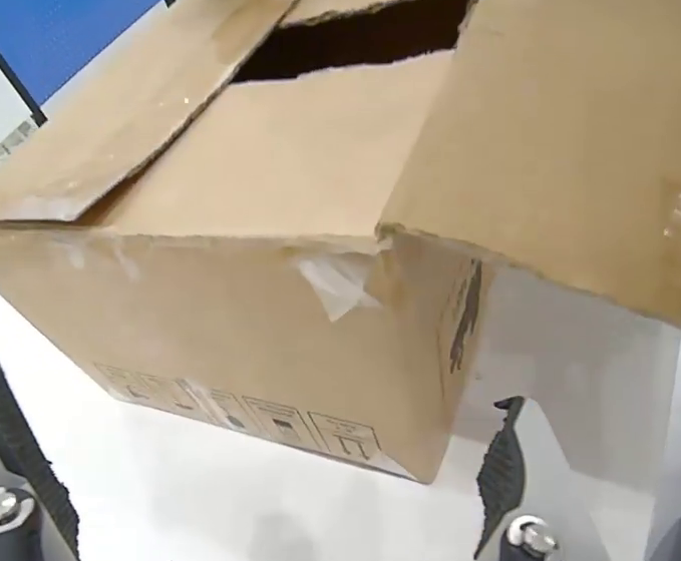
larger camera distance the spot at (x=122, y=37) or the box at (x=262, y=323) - The spot at (x=122, y=37).
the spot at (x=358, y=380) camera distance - 7.4 inches.
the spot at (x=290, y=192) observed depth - 6.5 inches.
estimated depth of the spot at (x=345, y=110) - 7.7 inches.
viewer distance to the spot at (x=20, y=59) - 110.2 inches.
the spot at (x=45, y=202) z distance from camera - 8.0 inches.
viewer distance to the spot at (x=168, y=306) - 7.8 inches.
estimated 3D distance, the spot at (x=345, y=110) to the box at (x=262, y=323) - 3.4 inches.
